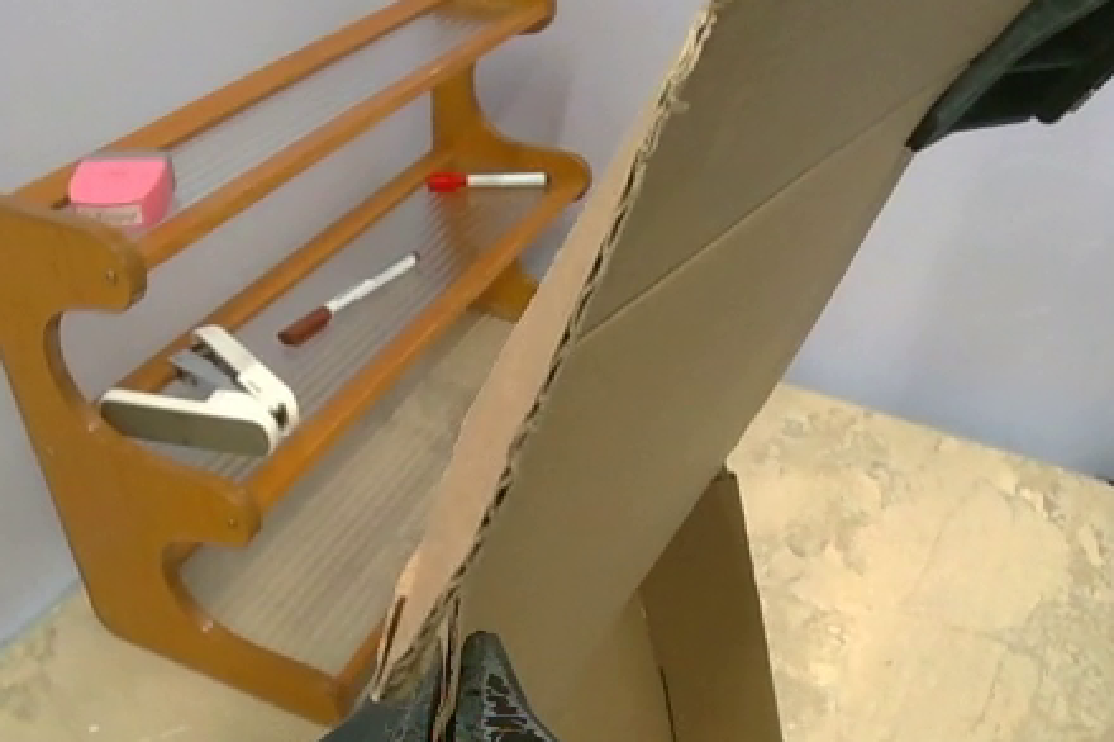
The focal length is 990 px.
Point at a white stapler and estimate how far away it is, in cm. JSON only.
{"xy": [246, 416], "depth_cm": 54.1}
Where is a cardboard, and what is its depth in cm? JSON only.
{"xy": [634, 297], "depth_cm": 14.5}
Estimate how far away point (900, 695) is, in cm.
63.7
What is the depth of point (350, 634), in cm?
66.2
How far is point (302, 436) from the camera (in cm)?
56.0
